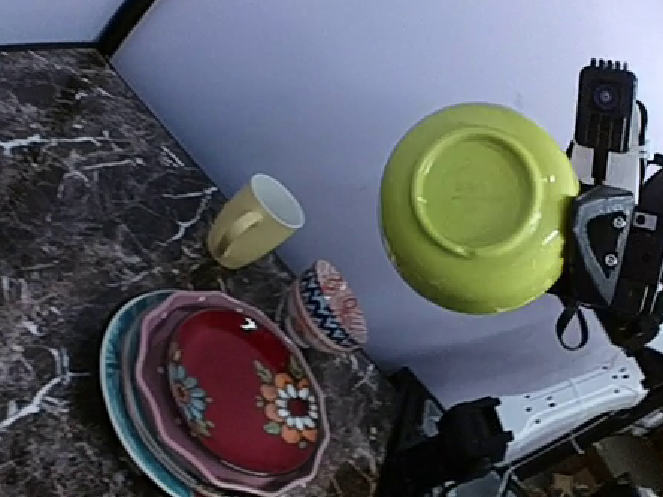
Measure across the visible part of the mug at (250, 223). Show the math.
Actual size ≈ 7.3 cm
Edges: (228, 201), (273, 246)
Size in pixels = √((273 − 228)² + (246 − 201)²) = 64 px
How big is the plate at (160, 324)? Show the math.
Actual size ≈ 18.7 cm
Edges: (163, 304), (295, 487)
Size in pixels = √((295 − 163)² + (487 − 304)²) = 226 px
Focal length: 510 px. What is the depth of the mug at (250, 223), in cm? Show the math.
Depth = focal length × actual size / size in pixels = 510 × 7.3 / 64 = 58.2 cm
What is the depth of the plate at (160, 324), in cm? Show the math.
Depth = focal length × actual size / size in pixels = 510 × 18.7 / 226 = 42.2 cm
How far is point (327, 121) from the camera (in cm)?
71.3
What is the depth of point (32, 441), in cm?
31.3
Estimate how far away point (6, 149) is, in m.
0.449
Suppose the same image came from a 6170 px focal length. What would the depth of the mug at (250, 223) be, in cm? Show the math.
Depth = focal length × actual size / size in pixels = 6170 × 7.3 / 64 = 703.8 cm
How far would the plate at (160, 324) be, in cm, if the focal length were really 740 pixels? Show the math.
Depth = focal length × actual size / size in pixels = 740 × 18.7 / 226 = 61.2 cm
